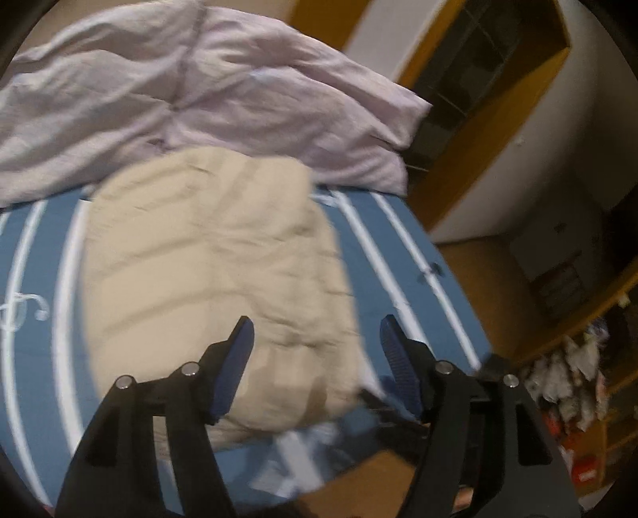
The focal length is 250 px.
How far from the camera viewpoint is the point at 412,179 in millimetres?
1594

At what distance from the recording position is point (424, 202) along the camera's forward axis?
5.207 feet

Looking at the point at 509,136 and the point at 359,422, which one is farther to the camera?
the point at 509,136

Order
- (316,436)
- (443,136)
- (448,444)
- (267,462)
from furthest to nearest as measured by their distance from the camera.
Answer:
1. (443,136)
2. (316,436)
3. (267,462)
4. (448,444)

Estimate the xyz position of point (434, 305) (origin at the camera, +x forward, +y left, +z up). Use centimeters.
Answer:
(41.1, -21.6, -8.0)

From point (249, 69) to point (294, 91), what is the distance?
0.284 ft

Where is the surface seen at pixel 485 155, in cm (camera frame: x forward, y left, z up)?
(113.0, -102.3, 64.1)

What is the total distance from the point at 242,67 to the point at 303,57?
0.11 metres

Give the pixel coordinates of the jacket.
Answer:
[215,271]

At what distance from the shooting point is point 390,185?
58.1 centimetres

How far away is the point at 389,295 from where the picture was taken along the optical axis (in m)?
0.38

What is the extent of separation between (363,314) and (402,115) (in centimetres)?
46.2

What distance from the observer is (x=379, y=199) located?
576 millimetres

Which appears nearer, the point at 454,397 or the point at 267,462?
the point at 454,397

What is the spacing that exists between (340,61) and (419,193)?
4.720 feet

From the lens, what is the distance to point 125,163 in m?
0.30

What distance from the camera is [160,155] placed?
352mm

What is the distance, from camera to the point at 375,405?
19.5cm
